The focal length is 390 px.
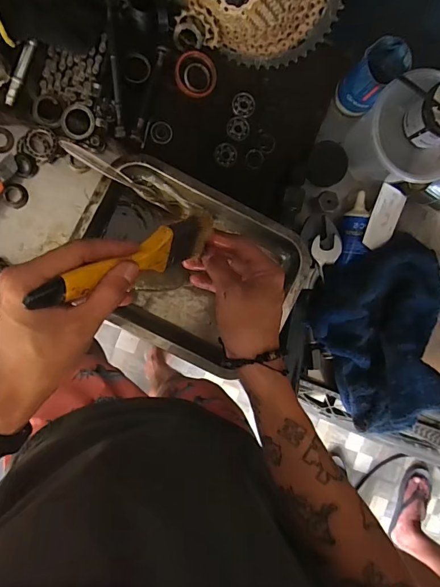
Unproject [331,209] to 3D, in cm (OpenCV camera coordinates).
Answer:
(14.1, -10.6, 49.2)

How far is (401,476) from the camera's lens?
1.579 meters

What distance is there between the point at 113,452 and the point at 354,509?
225 mm

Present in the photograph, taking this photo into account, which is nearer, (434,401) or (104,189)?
(104,189)

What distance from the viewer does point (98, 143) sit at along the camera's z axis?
1.484 ft

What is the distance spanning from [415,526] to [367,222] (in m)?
1.566

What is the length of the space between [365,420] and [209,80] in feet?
1.562

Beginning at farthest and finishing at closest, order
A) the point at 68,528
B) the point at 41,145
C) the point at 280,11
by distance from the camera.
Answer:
the point at 41,145 > the point at 280,11 > the point at 68,528

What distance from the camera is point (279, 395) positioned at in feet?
1.125

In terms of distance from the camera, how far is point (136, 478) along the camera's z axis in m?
0.336

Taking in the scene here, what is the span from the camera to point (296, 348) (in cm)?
49.2

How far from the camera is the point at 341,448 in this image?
5.128 feet

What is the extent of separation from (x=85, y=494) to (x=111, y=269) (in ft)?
0.591

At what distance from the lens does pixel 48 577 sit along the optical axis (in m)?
0.227

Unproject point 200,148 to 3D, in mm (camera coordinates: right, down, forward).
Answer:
(-24, -178, 480)

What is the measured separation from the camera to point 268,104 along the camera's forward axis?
49.4 centimetres

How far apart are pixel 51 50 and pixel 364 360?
0.528 m

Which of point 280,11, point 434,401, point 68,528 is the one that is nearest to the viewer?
point 68,528

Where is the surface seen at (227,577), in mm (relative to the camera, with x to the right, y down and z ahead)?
(4, 177, 244)

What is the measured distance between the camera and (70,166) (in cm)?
46.2

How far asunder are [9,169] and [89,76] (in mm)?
141

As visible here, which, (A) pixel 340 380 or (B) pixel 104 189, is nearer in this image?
(B) pixel 104 189

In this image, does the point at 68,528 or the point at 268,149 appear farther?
the point at 268,149
